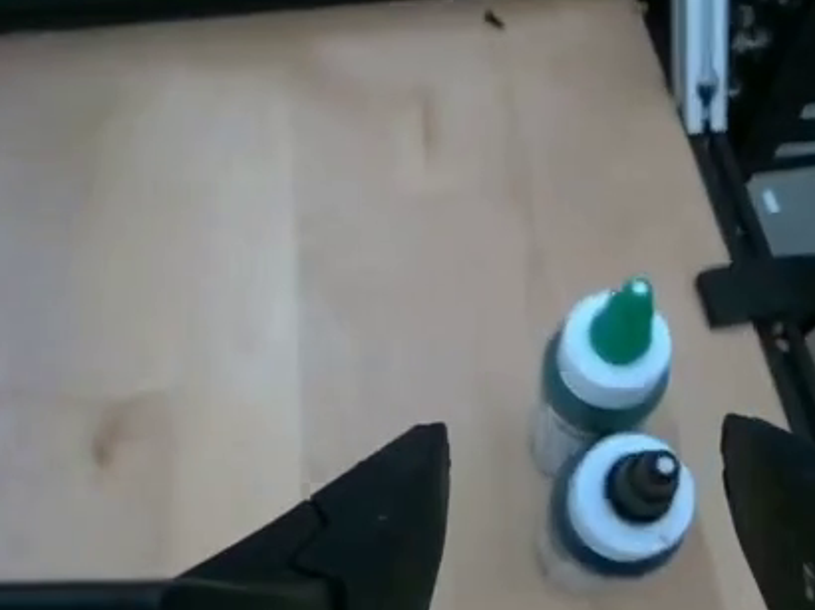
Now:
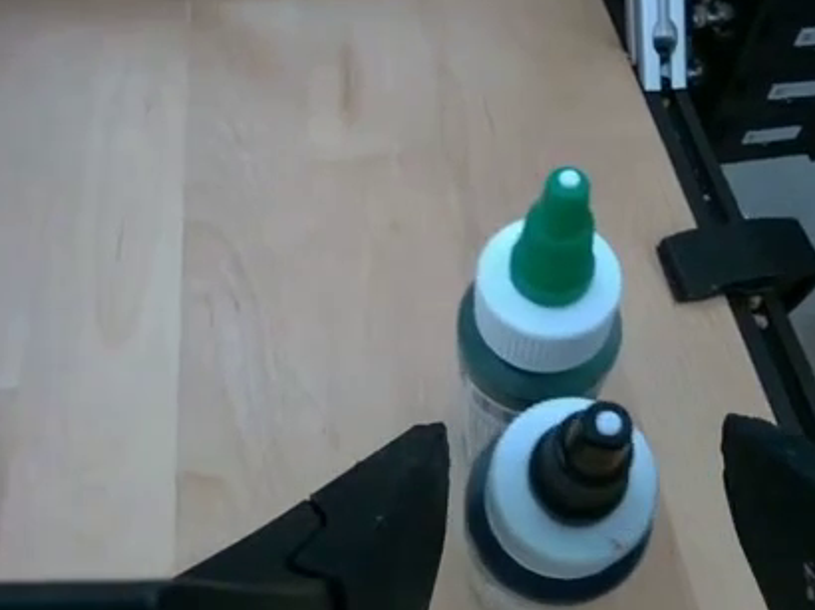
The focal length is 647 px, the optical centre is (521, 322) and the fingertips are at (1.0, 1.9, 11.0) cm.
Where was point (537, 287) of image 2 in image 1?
[610, 351]
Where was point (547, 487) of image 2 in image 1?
[615, 497]
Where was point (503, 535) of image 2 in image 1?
[579, 525]
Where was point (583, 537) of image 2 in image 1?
[638, 533]
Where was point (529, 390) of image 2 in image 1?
[599, 420]
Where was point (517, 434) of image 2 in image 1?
[596, 457]
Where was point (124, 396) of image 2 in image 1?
[257, 397]
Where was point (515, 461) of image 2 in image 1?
[593, 476]
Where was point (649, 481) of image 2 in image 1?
[689, 501]
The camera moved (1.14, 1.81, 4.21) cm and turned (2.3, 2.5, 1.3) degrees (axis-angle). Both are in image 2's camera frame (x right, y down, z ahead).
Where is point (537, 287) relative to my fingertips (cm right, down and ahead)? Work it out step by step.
Match in image 1: (610, 351)
Lens distortion: small
Without the rotation = (610, 351) rotated by (-2.3, -2.5, -1.3) degrees = (583, 375)
Parallax in y = 375 - 287 = 88 px
Pixels from centre = 375 - 322 = 53 px
Depth = (focal length × move down - pixels from centre × move ahead) / parallax = (647 × 1.81 - 53 × 4.21) / 88 = (1171.07 - 223.13) / 88 = 947.94 / 88 = 10.8 cm
Right of the camera = (x - centre x) × depth / focal length = (537 - 521) × 10.8 / 647 = 0.3 cm
Down from the camera = (y - centre y) × depth / focal length = (287 - 322) × 10.8 / 647 = -0.6 cm
From the fingertips = (right, down, depth) - fingertips = (0.3, -0.6, 10.8) - (1.0, 1.9, 11.0) = (-0.7, -2.5, -0.2) cm
Between the fingers? no
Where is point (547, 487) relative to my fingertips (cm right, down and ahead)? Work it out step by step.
Match in image 1: (615, 497)
Lens distortion: small
Without the rotation = (615, 497) rotated by (-2.3, -2.5, -1.3) degrees = (592, 522)
Parallax in x = 592 - 547 = 45 px
Pixels from centre = 592 - 521 = 71 px
Depth = (focal length × move right - pixels from centre × move ahead) / parallax = (647 × 1.14 - 71 × 4.21) / 45 = (737.58 - 298.91) / 45 = 438.67 / 45 = 9.7 cm
Right of the camera = (x - centre x) × depth / focal length = (547 - 521) × 9.7 / 647 = 0.4 cm
Down from the camera = (y - centre y) × depth / focal length = (487 - 322) × 9.7 / 647 = 2.5 cm
From the fingertips = (right, down, depth) - fingertips = (0.4, 2.5, 9.7) - (1.0, 1.9, 11.0) = (-0.6, 0.6, -1.3) cm
Between the fingers? yes
